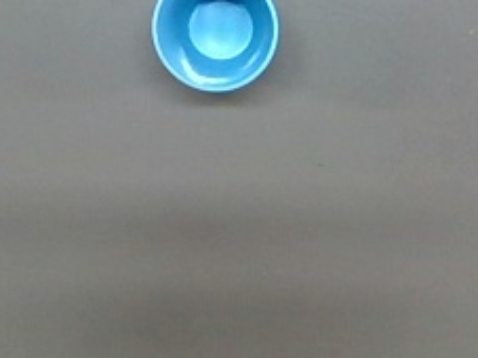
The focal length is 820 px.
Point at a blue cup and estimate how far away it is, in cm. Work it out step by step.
Position in the image: (215, 20)
Endpoints: (152, 29), (276, 29)
Size in the image = 276 - 152 = 124 px
Real size ≈ 8.9 cm
Depth = focal length * real size / size in the image = 820 * 8.9 / 124 = 58.9 cm
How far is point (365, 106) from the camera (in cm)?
63.0
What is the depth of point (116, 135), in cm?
62.1
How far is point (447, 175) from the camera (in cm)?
64.0
